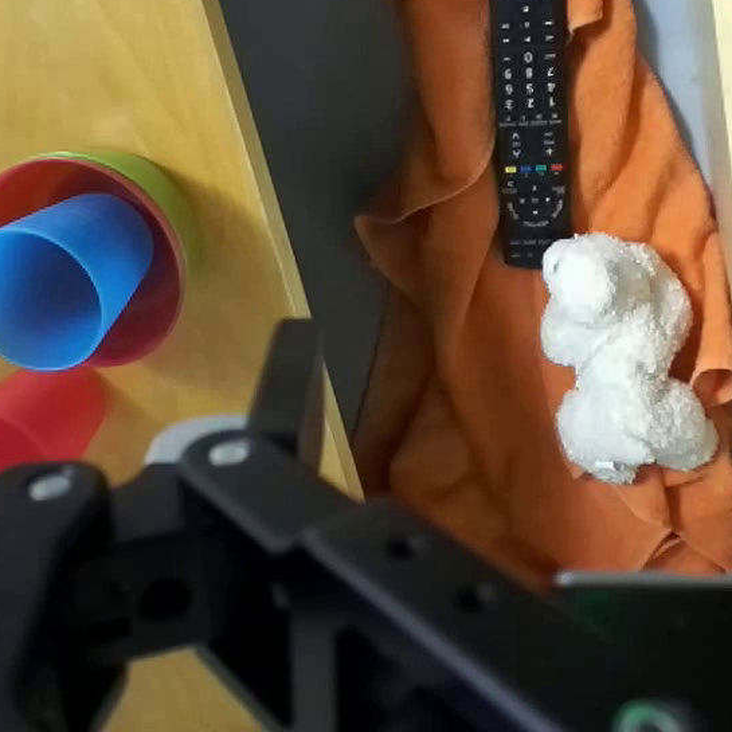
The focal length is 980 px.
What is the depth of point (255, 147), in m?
0.536
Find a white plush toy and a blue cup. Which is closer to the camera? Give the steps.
White plush toy: at (614, 324), depth ≈ 66.1 cm
Blue cup: at (47, 273), depth ≈ 52.1 cm
Depths: 52.1 < 66.1
Closer to the camera: blue cup
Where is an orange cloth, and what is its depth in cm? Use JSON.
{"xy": [465, 391], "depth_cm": 77.7}
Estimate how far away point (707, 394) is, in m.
0.685
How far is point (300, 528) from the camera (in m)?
0.095
